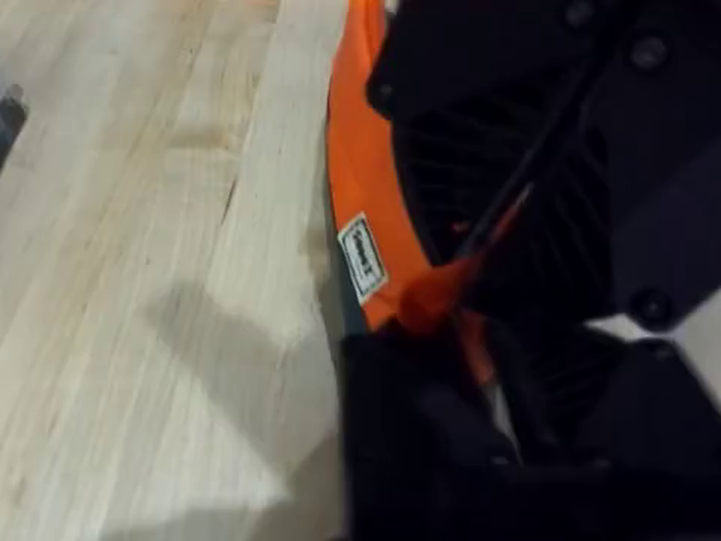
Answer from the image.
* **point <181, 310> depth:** 28.1 centimeters.
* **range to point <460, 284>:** 14.5 centimeters.
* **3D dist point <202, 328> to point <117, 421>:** 5.8 centimeters.
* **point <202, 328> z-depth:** 27.7 centimeters.
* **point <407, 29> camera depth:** 14.7 centimeters.
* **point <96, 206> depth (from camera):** 30.8 centimeters.
